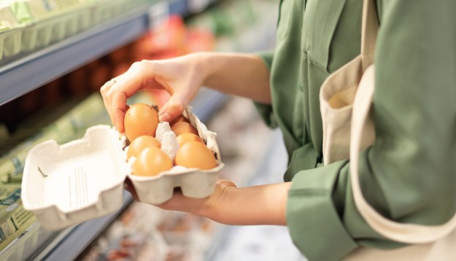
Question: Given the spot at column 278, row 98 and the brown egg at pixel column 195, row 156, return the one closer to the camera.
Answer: the brown egg at pixel column 195, row 156

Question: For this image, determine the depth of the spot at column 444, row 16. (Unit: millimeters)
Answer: 679 millimeters

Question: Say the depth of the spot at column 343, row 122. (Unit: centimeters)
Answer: 75 centimeters

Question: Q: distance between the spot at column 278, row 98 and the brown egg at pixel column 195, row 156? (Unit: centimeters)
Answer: 29 centimeters

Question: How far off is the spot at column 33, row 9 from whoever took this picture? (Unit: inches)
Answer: 39 inches

